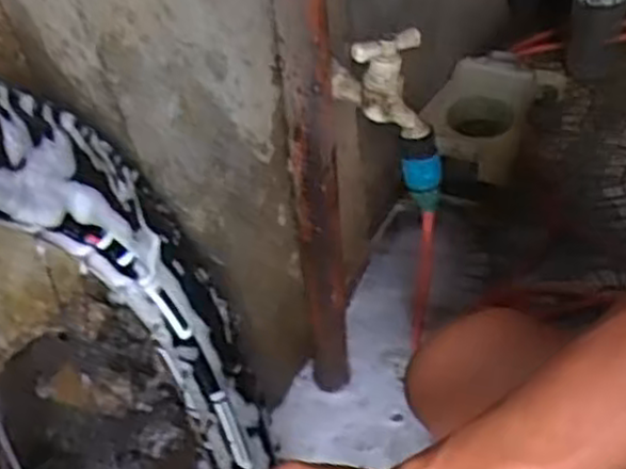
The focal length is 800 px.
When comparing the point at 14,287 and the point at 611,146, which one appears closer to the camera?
the point at 14,287

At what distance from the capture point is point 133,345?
0.713 metres

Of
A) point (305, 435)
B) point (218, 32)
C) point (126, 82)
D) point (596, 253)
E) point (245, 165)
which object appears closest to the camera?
point (126, 82)

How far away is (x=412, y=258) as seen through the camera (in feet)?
3.487

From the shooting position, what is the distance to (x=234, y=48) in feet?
2.138

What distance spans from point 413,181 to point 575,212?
0.502 metres

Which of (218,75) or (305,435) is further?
(305,435)

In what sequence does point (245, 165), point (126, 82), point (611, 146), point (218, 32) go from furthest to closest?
1. point (611, 146)
2. point (245, 165)
3. point (218, 32)
4. point (126, 82)

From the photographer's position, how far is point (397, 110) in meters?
0.665

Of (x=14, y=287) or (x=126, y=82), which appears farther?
(x=14, y=287)

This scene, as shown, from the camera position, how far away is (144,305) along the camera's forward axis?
597 mm

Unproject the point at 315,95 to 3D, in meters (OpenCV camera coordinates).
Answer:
(0.002, -0.115, 0.657)

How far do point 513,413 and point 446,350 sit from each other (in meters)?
0.148

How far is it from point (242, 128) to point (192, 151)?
0.068 m

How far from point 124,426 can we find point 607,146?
32.83 inches

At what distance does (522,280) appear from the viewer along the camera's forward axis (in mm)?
1024

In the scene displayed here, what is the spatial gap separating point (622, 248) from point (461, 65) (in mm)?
353

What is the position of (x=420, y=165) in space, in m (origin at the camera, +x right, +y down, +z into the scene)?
(0.092, -0.059, 0.673)

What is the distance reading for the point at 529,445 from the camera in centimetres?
37.2

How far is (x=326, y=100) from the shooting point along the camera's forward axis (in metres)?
0.667

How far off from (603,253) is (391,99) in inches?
20.23

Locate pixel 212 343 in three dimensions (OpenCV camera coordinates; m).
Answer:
(-0.080, 0.088, 0.661)

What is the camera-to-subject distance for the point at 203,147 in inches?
26.21
